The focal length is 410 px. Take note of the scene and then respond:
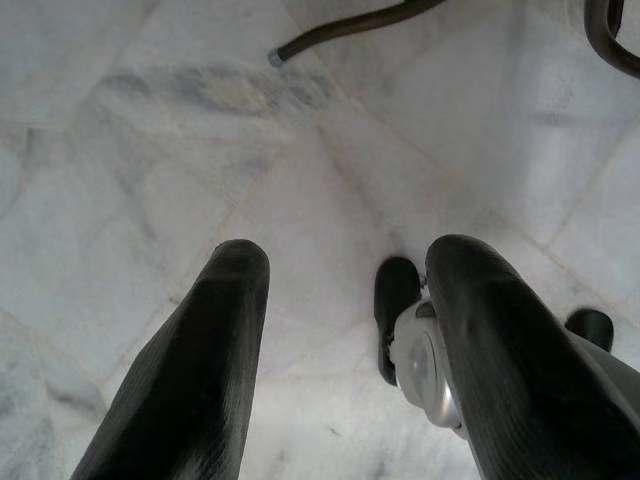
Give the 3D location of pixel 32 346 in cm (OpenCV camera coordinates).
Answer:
(-47.9, 18.0, 69.5)

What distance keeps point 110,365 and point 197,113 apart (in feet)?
1.43

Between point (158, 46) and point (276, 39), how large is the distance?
19.5 centimetres

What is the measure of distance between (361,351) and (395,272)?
0.450 ft

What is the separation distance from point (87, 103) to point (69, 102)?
0.103ft

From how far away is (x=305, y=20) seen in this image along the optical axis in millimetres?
654

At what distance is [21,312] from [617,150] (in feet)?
3.24

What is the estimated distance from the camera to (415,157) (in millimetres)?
641

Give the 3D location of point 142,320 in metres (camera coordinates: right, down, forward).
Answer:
(-0.289, 0.133, 0.678)

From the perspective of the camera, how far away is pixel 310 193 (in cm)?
65.3

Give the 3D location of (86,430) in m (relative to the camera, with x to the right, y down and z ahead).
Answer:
(-0.384, 0.317, 0.687)

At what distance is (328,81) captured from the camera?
651 mm

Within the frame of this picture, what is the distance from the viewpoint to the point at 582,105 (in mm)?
627

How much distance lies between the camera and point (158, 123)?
67.5 centimetres

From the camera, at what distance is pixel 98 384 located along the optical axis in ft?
2.25

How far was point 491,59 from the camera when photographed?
63.4cm

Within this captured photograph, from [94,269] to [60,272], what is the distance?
6.0cm

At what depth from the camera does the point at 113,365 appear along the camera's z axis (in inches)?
26.87
